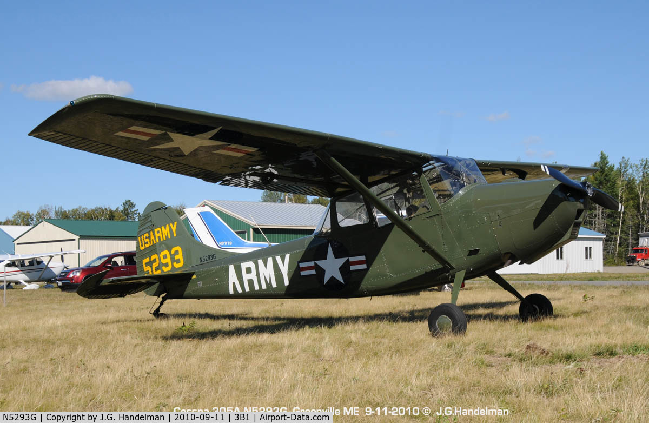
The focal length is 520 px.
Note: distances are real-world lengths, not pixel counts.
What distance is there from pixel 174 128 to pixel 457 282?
14.7 ft

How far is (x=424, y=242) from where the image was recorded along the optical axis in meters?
7.62

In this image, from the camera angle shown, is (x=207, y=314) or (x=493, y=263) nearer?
(x=493, y=263)

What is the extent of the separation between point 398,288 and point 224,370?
3.39 metres

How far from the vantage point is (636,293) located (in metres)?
15.0

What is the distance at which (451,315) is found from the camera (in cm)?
731

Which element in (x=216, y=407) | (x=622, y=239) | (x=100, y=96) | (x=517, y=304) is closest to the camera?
(x=216, y=407)

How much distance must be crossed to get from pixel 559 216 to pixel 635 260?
61.7 m

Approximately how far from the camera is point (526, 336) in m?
7.11

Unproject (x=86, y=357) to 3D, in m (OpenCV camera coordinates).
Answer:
(-3.24, 1.99, 7.05)

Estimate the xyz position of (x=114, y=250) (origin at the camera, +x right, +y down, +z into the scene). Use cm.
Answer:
(-1908, 356, 4712)

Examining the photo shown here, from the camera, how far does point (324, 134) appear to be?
706cm

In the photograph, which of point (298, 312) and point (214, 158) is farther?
point (298, 312)

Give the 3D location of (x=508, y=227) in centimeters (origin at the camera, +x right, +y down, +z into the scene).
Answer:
(261, 23, 737)

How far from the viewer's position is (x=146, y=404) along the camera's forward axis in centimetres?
454

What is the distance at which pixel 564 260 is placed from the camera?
39.7m

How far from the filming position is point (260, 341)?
7.91 metres

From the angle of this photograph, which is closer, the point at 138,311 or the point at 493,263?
the point at 493,263

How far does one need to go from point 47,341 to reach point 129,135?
4.47 m

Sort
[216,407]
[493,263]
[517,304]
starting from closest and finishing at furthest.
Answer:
[216,407] → [493,263] → [517,304]

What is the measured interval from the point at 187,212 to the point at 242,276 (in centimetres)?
1490

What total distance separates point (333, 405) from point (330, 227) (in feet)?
16.2

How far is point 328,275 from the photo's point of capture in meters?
8.91
